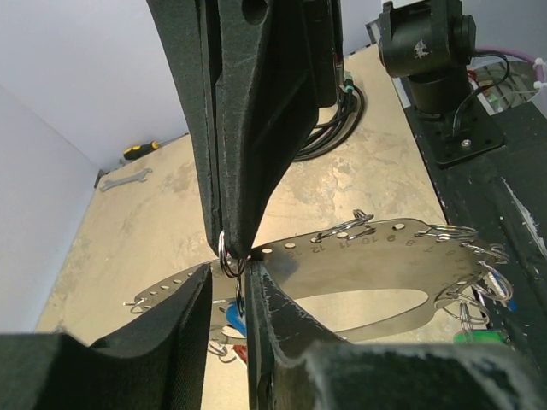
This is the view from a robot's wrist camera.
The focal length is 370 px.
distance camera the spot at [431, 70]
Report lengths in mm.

Its depth is about 399 mm.

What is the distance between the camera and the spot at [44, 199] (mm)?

About 784 mm from the camera.

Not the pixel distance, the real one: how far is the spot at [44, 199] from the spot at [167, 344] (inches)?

About 34.0 in apart.

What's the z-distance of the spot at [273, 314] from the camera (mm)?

Its depth is about 94 mm.

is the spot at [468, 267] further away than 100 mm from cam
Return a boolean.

True

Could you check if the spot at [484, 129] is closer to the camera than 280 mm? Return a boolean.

False

